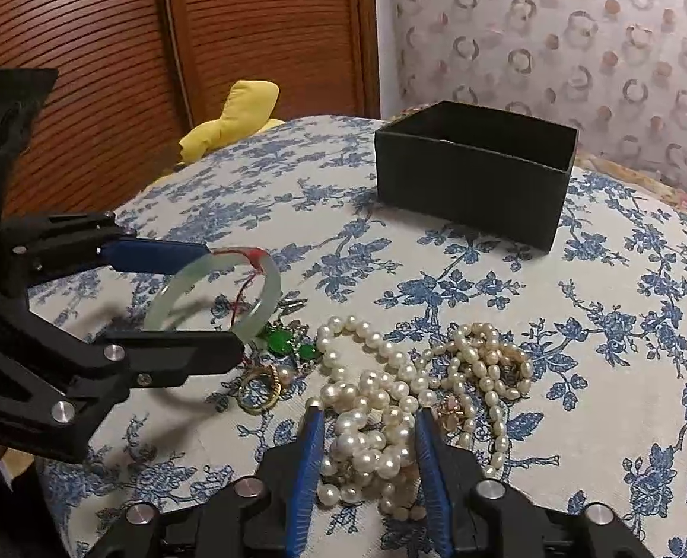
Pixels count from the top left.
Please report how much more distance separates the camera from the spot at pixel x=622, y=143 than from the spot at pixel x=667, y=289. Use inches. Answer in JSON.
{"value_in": 50.0}
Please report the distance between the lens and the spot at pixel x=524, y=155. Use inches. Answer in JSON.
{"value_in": 11.3}
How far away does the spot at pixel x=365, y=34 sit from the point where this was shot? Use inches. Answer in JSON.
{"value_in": 46.0}
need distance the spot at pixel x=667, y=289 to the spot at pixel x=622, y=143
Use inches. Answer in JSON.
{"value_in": 76.7}
